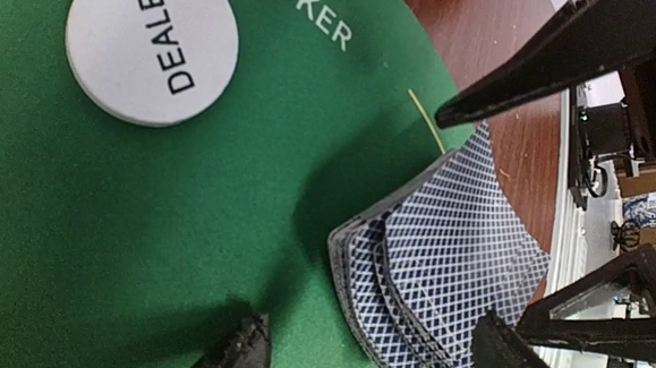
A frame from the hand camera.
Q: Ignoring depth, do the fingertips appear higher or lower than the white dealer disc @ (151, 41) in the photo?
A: Lower.
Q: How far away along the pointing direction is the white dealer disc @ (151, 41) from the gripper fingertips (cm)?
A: Approx. 2.0 cm.
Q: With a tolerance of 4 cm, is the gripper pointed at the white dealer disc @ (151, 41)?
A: No
